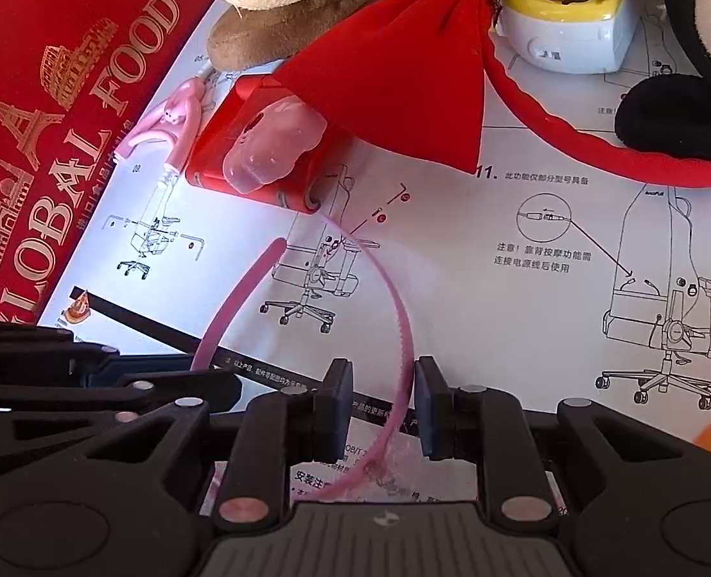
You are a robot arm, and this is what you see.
- the surface at [77, 369] distance from viewpoint: 18 centimetres.
- the surface at [370, 34]/the surface at [222, 108] closer to camera: The surface at [370, 34].
- the surface at [108, 357] depth estimate: 18 centimetres.
